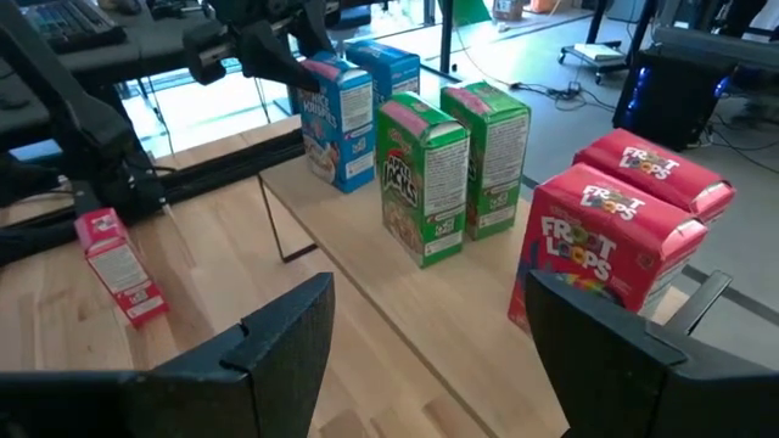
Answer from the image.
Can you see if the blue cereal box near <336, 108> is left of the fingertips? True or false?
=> true
